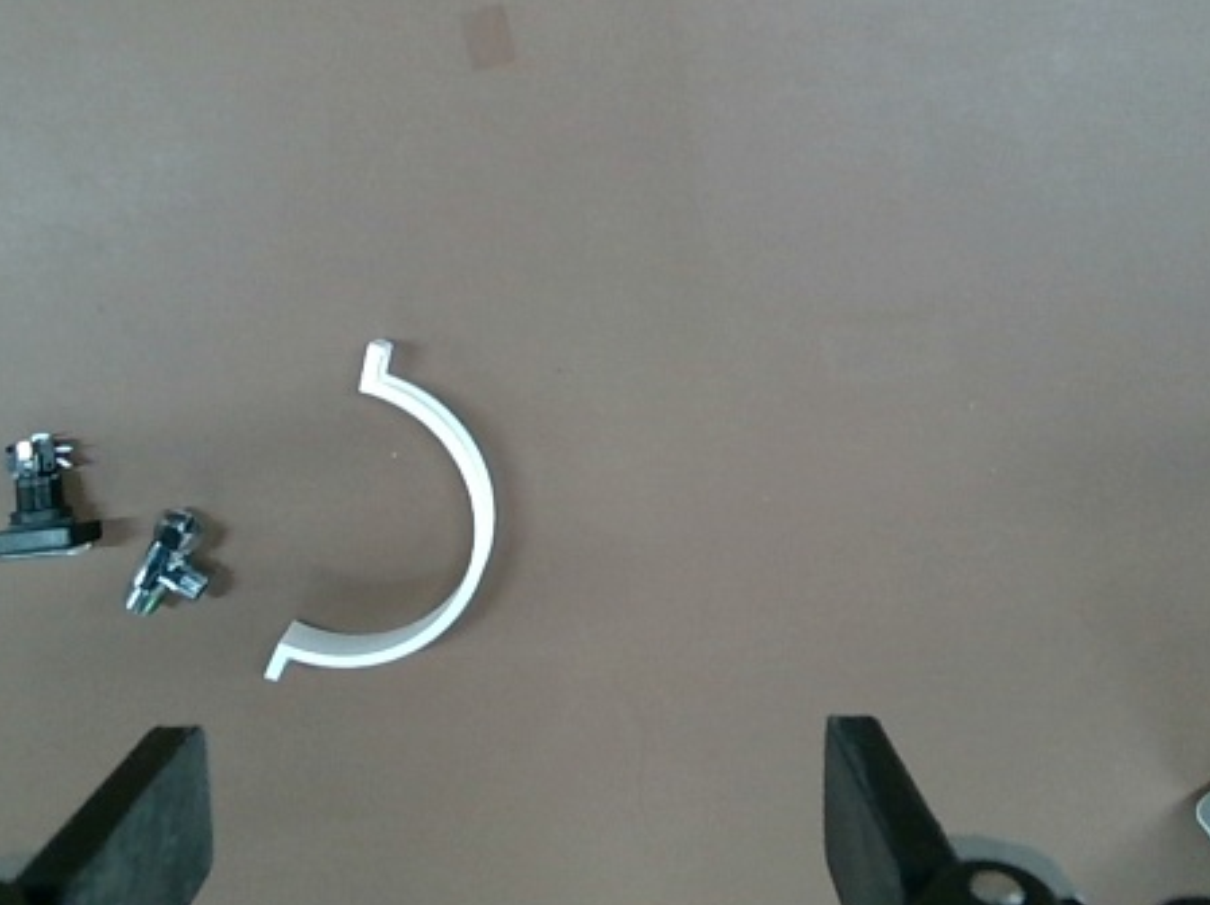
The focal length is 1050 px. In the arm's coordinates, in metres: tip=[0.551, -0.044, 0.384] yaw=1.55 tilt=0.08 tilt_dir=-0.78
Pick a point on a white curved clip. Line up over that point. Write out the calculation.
White curved clip: at (313, 647)
Spot straight below the gripper: (608, 361)
Error right in the picture ~ -0.161 m
Error up in the picture ~ -0.151 m
Picture right, in the arm's axes = (cos(yaw), sin(yaw)) = (cos(1.55), sin(1.55)) = (0.021, 1.000)
Picture up, in the arm's axes = (-sin(yaw), cos(yaw)) = (-1.000, 0.021)
Move = error right * picture right + error up * picture up = -0.161 * (0.021, 1.000) + (-0.151) * (-1.000, 0.021) = (0.148, -0.164) m
Target = tip + move = (0.551, -0.044) + (0.148, -0.164) = (0.699, -0.208) m
Distance to move = sqrt(0.148**2 + (-0.164)**2) = 0.221 m
Lined up before the move (within 0.02 m)? 0.221 >= 0.02, so no
